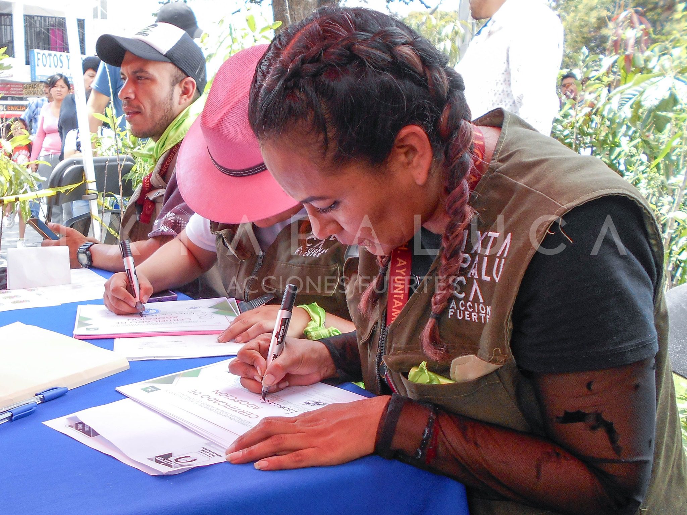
The camera is separated from the pink wide-brim hat by 131.1cm.
Seen from the camera, the marker in hand at <281, 327> lies at a depth of 104.9cm.
The difference in camera distance, the gray and white baseball cap at <157, 50> minus the spot at pixel <497, 369>, is 101.1cm.
The straight-line distance between the pink wide-brim hat at <228, 153> and the marker in hand at <281, 327> is 37.7cm.
The estimated depth of the red lanyard at <404, 250> from the camera is 97.6cm.
